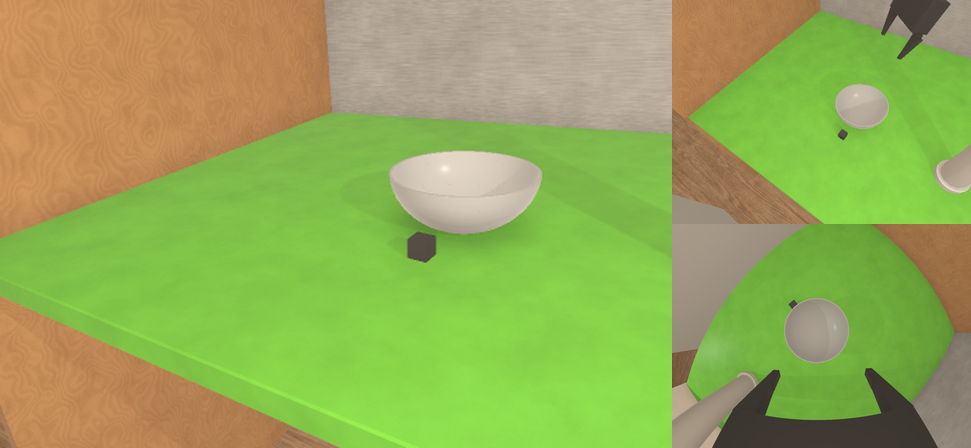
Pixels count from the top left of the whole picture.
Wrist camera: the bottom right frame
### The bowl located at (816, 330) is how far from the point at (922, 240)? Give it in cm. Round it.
approximately 54 centimeters

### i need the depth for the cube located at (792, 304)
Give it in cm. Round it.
approximately 36 centimeters

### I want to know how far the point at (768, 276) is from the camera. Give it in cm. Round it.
approximately 38 centimeters

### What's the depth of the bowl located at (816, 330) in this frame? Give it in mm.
approximately 386 millimeters

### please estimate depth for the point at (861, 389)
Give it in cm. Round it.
approximately 40 centimeters

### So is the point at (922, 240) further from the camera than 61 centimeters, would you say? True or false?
false

